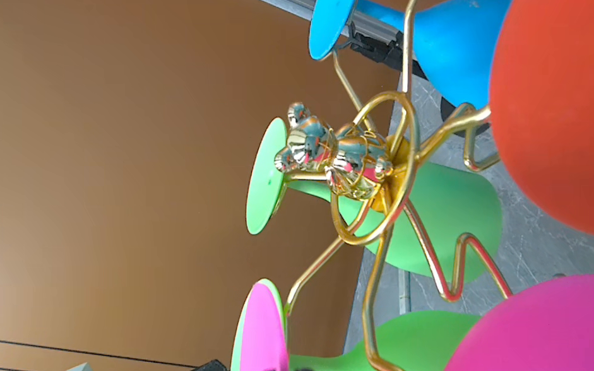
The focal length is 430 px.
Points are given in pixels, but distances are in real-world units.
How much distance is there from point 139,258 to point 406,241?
1.691 ft

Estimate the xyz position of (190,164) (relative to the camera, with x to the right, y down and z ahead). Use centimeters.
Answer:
(-17.8, -3.6, 71.0)

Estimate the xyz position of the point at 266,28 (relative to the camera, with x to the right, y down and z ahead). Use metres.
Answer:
(-0.056, -0.268, 0.746)

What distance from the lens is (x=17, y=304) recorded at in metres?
0.633

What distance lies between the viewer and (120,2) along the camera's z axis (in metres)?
0.661

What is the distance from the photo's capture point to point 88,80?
65.0cm

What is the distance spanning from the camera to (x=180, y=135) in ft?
2.303

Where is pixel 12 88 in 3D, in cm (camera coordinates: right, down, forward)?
(-42.2, -13.6, 61.6)

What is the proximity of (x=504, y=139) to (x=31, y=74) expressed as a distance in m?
0.703

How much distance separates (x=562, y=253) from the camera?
1.362 feet

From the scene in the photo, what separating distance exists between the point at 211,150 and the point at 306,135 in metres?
0.567

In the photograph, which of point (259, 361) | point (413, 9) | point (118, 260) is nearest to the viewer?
point (259, 361)

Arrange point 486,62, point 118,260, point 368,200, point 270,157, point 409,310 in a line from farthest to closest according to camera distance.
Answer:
point 118,260, point 409,310, point 270,157, point 486,62, point 368,200

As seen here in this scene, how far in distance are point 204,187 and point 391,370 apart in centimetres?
61.9

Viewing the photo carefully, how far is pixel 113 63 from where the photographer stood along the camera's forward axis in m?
0.662

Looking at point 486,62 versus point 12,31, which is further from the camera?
point 12,31

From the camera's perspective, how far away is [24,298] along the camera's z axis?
635 mm

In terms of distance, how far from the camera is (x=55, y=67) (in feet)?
2.079

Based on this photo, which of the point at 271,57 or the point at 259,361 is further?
the point at 271,57

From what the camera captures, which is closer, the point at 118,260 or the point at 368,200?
the point at 368,200

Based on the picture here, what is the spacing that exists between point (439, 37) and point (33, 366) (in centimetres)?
69.8

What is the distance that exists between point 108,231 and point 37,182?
0.401 feet

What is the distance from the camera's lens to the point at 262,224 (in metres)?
0.278
